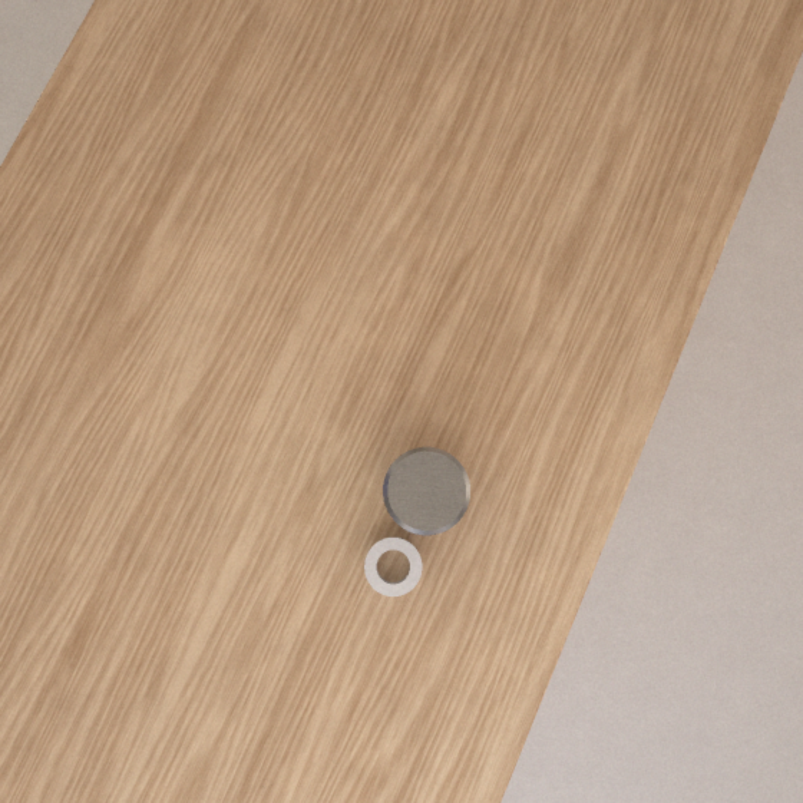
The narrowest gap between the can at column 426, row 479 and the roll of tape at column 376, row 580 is 1.1 cm.
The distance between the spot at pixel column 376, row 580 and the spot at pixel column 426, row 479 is 13.6 cm.
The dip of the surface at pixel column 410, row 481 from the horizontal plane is 0°.
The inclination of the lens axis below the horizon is 82°.
